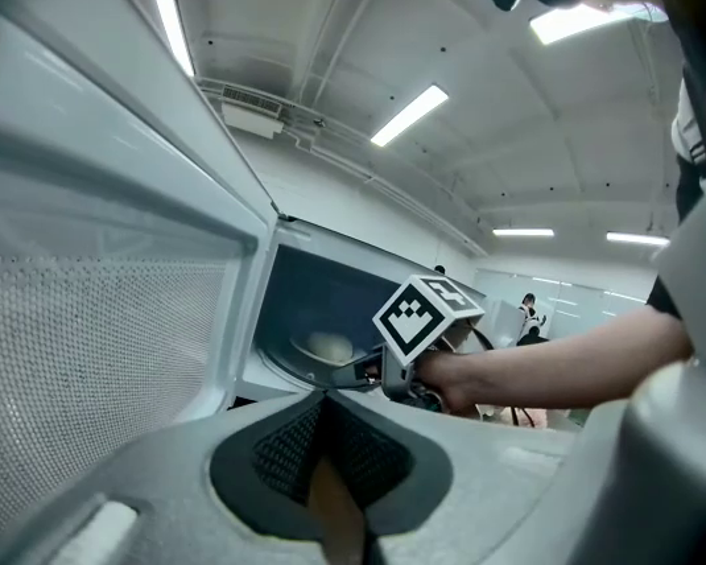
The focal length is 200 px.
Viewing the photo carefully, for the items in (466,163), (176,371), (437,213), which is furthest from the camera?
(437,213)

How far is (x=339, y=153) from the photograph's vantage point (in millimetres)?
3178

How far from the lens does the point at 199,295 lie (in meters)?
0.107

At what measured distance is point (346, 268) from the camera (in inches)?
10.08

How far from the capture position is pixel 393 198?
3.836 metres

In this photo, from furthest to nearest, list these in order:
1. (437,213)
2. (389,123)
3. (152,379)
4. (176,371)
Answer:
(437,213)
(389,123)
(176,371)
(152,379)

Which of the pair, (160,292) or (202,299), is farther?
(202,299)

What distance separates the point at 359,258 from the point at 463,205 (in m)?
4.902

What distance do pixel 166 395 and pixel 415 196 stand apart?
435.2 centimetres

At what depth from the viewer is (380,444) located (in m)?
0.063

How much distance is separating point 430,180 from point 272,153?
121.19 inches

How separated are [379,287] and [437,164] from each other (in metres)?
4.398

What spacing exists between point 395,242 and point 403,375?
13.671 ft

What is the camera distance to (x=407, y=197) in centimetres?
370.4

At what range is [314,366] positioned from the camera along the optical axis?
0.289 m

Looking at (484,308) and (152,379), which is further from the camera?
(484,308)

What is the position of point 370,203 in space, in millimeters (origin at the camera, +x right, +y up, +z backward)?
(354, 1553, -3840)

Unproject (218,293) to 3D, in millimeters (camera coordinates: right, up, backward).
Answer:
(-103, -8, -133)

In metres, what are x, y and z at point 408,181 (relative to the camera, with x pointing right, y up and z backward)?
(1.114, 1.989, -3.715)

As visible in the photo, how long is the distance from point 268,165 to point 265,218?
3.797 meters

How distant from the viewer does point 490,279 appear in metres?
4.613

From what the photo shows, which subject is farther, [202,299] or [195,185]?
[202,299]

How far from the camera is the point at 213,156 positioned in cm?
6.4
